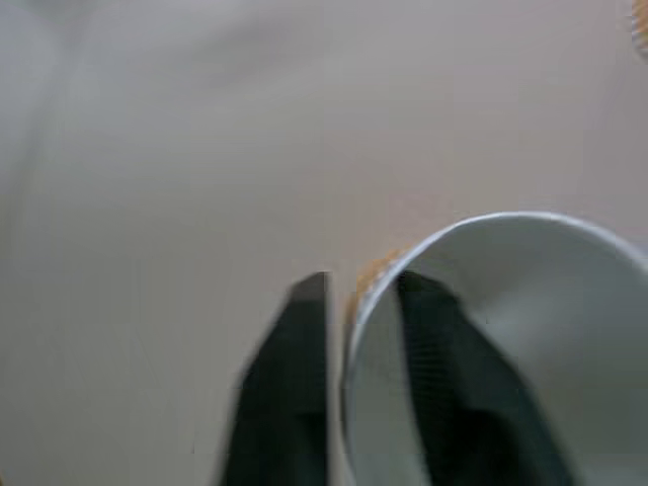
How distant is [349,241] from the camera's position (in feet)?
0.541

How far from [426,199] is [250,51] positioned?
0.096 m

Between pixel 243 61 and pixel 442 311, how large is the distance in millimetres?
136

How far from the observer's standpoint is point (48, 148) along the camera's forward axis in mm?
159

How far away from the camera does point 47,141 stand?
15.9cm

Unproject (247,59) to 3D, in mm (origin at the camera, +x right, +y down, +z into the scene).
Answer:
(-30, -76, 164)

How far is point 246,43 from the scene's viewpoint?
0.164m

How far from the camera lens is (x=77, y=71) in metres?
0.159

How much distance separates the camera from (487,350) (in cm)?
6.9

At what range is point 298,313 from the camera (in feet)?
0.253

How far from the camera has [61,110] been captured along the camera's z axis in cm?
15.9

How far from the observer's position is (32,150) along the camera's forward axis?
15.8 cm

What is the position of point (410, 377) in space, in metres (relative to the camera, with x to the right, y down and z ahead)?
(0.019, 0.027, 0.082)

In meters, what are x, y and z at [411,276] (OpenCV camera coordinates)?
(0.021, 0.008, 0.090)
